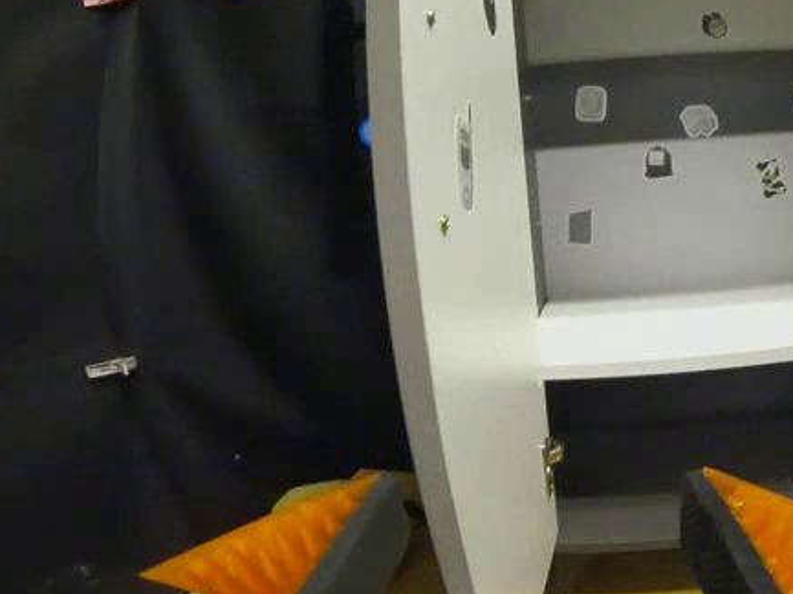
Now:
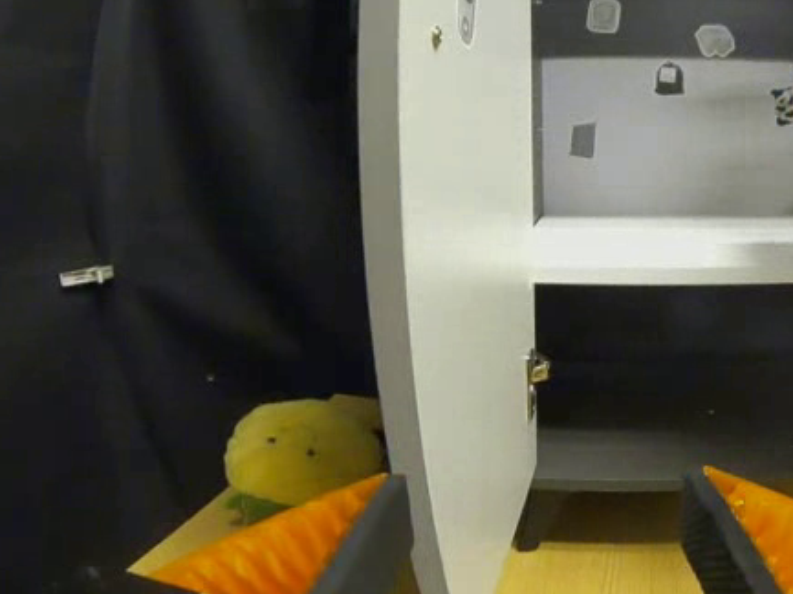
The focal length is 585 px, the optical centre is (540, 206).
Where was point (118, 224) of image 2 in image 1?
[135, 316]
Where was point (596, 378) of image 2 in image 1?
[608, 448]
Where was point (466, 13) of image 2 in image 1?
[466, 182]
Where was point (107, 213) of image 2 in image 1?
[124, 306]
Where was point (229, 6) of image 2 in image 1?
[227, 99]
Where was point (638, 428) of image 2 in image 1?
[651, 493]
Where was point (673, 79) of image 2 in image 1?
[661, 162]
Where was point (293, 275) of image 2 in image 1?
[311, 359]
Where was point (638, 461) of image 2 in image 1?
[653, 524]
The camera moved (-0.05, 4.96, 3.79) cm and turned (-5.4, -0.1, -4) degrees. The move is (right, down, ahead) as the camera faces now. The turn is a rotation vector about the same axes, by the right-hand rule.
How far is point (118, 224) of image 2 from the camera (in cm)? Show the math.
In image 1: (135, 316)
Lens distortion: too large to triangulate
Depth by eye ≈ 77.9 cm
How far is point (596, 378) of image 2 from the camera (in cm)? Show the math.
In image 1: (608, 448)
Lens distortion: too large to triangulate
Depth by eye ≈ 64.1 cm
